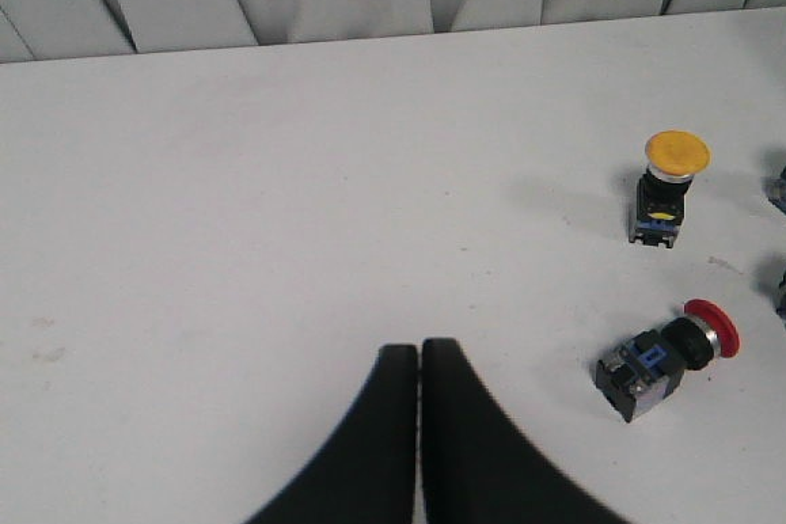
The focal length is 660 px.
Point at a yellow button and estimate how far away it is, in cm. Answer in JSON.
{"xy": [676, 152], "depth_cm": 40.7}
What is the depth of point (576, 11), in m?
0.637
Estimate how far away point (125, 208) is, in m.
0.490
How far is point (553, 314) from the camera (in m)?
0.427
